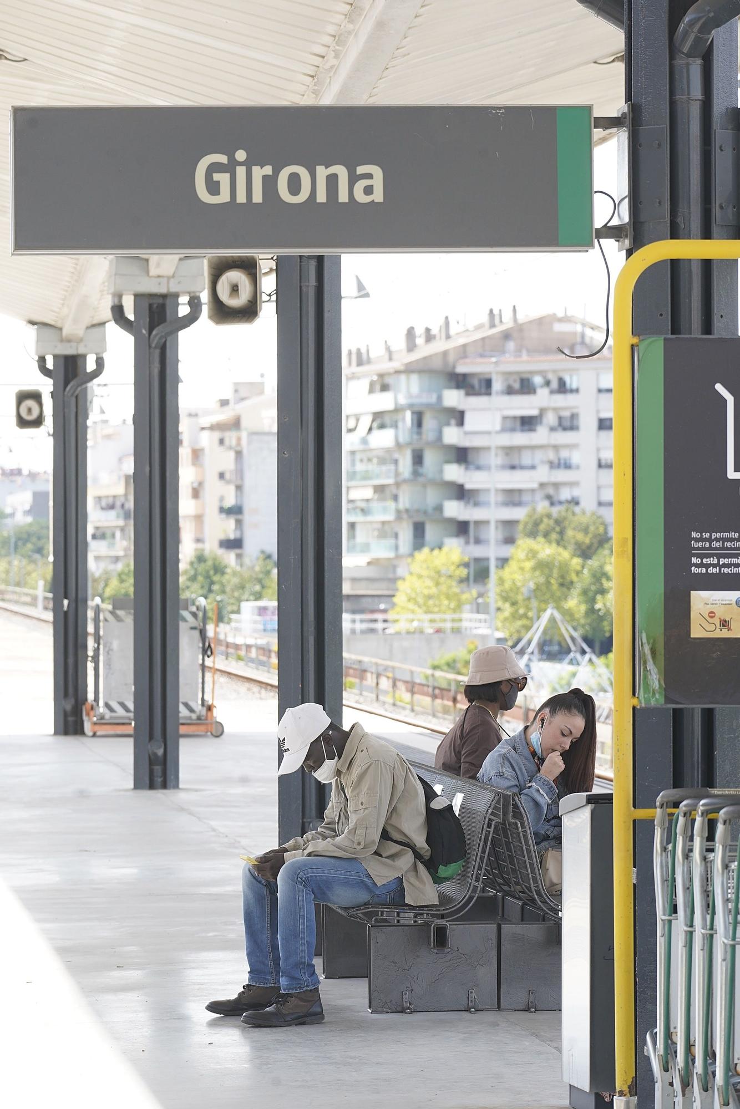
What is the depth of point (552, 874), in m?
11.664
